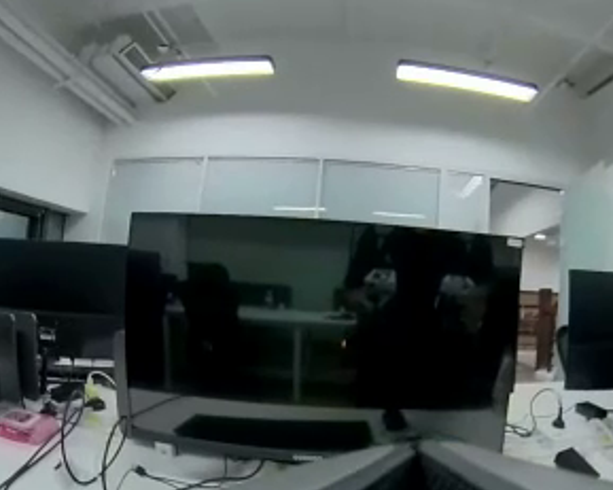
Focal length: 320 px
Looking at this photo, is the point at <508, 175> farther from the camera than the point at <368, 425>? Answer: Yep
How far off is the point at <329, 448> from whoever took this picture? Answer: 0.41 m
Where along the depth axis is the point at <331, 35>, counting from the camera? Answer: 2.95 m
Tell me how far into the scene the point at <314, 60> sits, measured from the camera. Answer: 3.18 m
